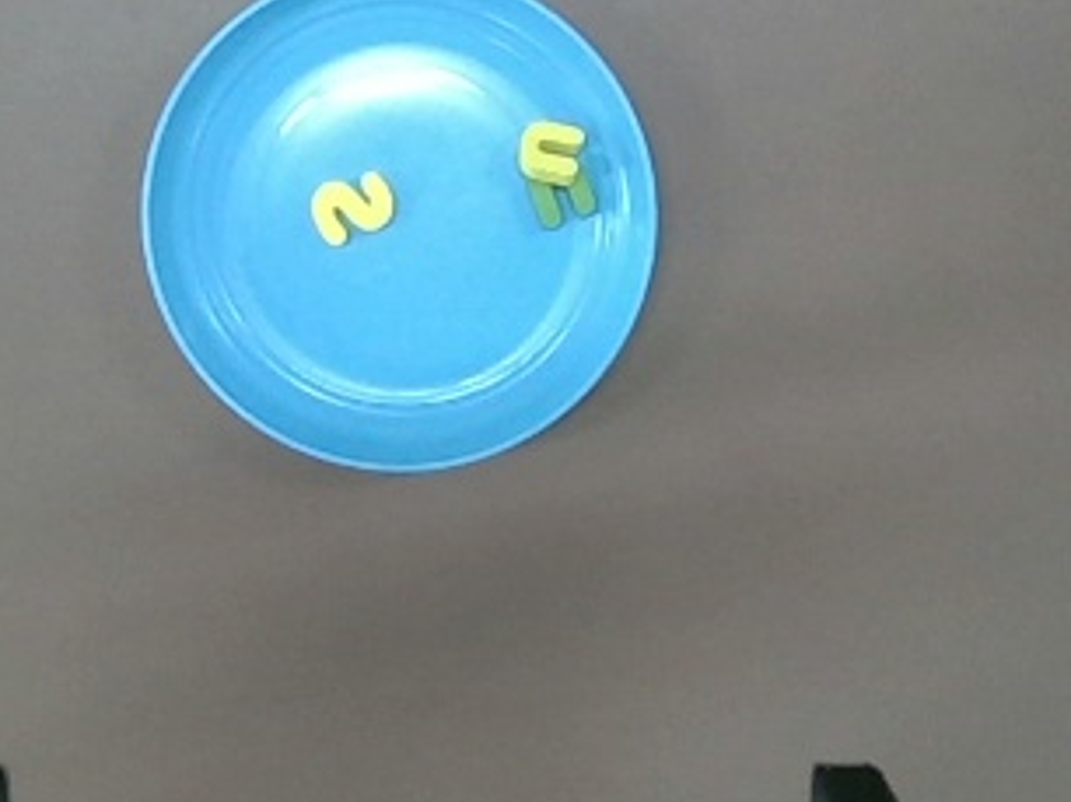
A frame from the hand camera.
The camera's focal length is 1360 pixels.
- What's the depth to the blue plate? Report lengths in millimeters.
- 547 mm
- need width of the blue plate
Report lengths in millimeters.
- 197 mm
